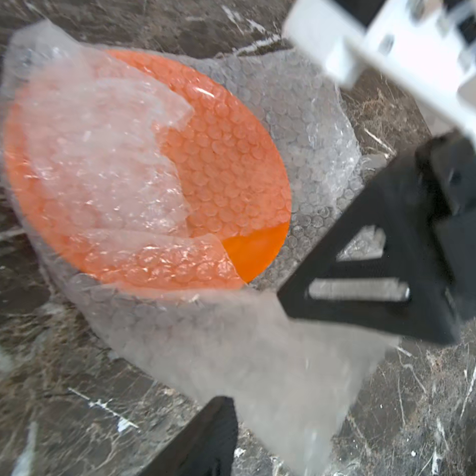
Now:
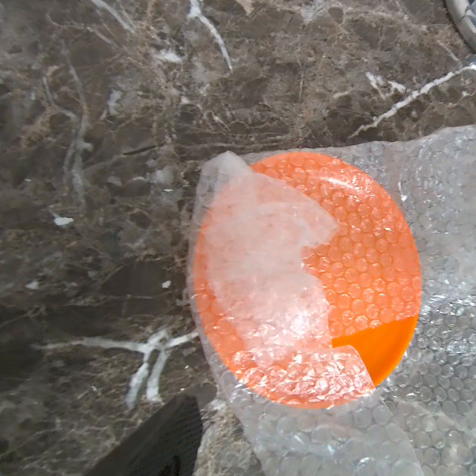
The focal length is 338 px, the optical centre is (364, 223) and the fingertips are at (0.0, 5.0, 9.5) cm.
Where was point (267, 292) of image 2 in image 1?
[110, 172]
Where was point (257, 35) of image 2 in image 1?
out of view
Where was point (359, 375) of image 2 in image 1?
[226, 263]
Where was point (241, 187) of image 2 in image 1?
[69, 61]
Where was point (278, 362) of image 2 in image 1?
[129, 247]
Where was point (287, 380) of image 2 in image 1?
[143, 266]
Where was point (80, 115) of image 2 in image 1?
out of view
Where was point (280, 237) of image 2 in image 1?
[124, 116]
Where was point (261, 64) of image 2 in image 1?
out of view
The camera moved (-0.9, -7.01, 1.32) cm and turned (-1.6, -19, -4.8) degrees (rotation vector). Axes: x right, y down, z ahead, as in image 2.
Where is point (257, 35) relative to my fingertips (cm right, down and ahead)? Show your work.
In image 1: out of view, so can't triangulate
Estimated depth ~ 26.2 cm
Right of the camera ~ -8.3 cm
Down from the camera ~ -13.7 cm
Offset = (right, down, depth) - fingertips = (-8.3, -13.7, 26.2) - (0.0, 5.0, 9.5) = (-8.3, -18.7, 16.7) cm
Between the fingers? no
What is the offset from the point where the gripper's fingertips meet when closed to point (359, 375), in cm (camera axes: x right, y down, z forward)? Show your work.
In image 1: (226, 263)
Lens distortion: small
With the camera's turn undone = (226, 263) rotated by (1.6, 19, 4.8) degrees = (343, 245)
Parallax in y = 245 - 375 = -130 px
Pixels from centre = 245 - 223 = 22 px
Depth = (focal length * move down - pixels from centre * move ahead) / parallax = (338 * (-7.01) - 22 * 1.32) / (-130) = (-2369.38 - 29.04) / (-130) = -2398.42 / (-130) = 18.4 cm
Right of the camera ~ -0.3 cm
Down from the camera ~ 7.8 cm
Offset = (right, down, depth) - fingertips = (-0.3, 7.8, 18.4) - (0.0, 5.0, 9.5) = (-0.3, 2.8, 8.9) cm
Between the fingers? no
